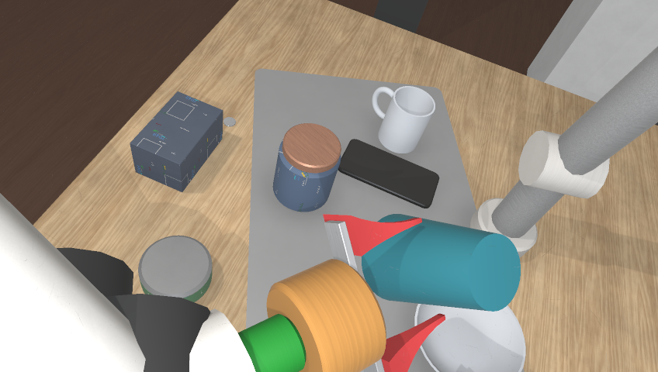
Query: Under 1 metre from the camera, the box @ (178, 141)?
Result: Yes.
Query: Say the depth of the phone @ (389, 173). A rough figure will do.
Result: Approximately 0.77 metres.
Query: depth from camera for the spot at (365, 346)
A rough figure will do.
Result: Approximately 0.32 metres.
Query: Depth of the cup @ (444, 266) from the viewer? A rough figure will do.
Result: Approximately 0.36 metres.
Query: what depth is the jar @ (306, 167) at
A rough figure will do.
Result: Approximately 0.62 metres.
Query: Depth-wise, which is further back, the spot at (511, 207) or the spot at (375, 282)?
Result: The spot at (511, 207).
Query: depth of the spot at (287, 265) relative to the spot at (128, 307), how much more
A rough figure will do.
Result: Approximately 0.38 metres.
